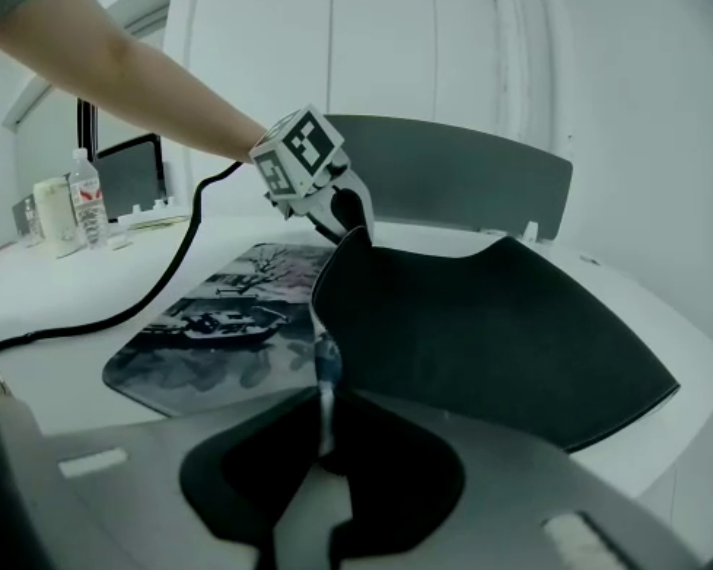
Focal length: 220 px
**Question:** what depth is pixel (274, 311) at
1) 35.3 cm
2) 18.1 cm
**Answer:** 2)

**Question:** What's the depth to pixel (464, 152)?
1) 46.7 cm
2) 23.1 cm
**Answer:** 1)

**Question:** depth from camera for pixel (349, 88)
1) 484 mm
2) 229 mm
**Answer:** 1)

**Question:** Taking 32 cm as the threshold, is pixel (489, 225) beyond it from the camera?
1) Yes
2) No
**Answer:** 1)

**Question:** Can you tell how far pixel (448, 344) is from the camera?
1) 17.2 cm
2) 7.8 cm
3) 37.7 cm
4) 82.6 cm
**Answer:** 1)

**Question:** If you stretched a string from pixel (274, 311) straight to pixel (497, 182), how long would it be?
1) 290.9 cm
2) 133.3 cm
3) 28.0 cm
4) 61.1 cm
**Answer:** 4)

